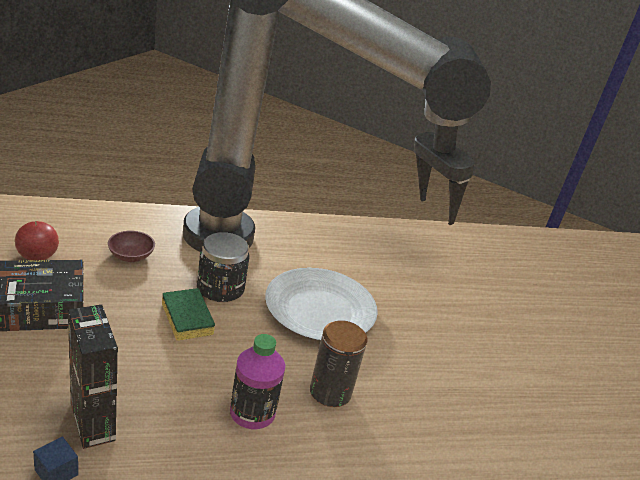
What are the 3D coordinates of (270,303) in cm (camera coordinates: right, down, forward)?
(-8.5, 10.9, 118.9)

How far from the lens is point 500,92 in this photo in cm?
367.5

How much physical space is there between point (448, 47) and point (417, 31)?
0.203ft

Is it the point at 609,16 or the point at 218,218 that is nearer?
the point at 218,218

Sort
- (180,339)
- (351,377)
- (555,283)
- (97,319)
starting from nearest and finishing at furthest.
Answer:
(97,319), (351,377), (180,339), (555,283)

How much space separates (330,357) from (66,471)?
1.227 feet

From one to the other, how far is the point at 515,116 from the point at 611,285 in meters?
2.379

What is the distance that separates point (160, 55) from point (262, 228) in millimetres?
3561

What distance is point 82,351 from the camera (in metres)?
0.814

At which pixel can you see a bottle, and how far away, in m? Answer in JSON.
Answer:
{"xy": [257, 384], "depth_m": 0.932}

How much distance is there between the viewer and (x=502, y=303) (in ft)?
4.417

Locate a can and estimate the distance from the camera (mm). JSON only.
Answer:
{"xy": [338, 363], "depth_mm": 988}

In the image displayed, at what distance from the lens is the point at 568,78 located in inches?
136.96

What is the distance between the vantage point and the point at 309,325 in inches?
46.59

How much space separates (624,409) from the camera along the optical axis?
3.788ft

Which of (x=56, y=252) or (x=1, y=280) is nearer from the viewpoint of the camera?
(x=1, y=280)

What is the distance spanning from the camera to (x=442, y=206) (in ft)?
11.708

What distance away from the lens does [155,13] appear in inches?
179.50

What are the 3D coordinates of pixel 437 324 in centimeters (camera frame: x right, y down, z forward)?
(21.4, 15.4, 125.5)
